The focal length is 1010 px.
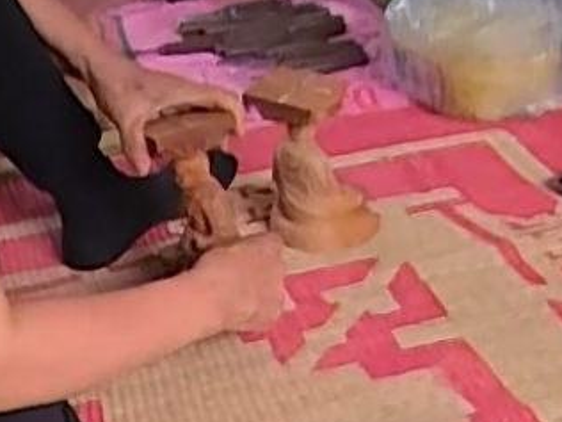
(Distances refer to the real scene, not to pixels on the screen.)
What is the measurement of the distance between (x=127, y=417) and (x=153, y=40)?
3.231 feet

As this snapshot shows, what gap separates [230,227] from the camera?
91.1 centimetres

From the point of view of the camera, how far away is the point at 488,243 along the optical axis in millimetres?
1072

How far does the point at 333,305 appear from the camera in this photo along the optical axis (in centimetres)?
96.5

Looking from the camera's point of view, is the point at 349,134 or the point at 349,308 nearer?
the point at 349,308

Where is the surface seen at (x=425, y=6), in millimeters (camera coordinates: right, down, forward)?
(197, -280, 1438)

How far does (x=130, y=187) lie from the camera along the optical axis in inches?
40.01

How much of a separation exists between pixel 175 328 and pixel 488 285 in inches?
14.55

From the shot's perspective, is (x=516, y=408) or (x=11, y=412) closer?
(x=11, y=412)

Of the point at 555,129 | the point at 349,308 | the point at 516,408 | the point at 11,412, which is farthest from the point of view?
the point at 555,129

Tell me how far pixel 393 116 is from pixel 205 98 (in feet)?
1.874

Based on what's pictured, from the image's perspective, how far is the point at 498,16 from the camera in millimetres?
1328

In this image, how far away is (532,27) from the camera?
1.305 meters

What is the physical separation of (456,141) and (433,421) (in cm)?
53.6

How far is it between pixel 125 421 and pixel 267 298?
154 millimetres

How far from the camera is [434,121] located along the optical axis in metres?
1.322

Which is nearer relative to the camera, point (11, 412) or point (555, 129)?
point (11, 412)

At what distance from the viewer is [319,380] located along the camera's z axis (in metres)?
0.870

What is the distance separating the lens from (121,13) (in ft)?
5.931

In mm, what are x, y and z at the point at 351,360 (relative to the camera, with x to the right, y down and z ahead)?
(62, 133, 901)

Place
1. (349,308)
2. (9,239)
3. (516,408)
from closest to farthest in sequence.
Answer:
1. (516,408)
2. (349,308)
3. (9,239)

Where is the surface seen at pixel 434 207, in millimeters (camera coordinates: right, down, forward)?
(168, -3, 1139)

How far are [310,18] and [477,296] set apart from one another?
939mm
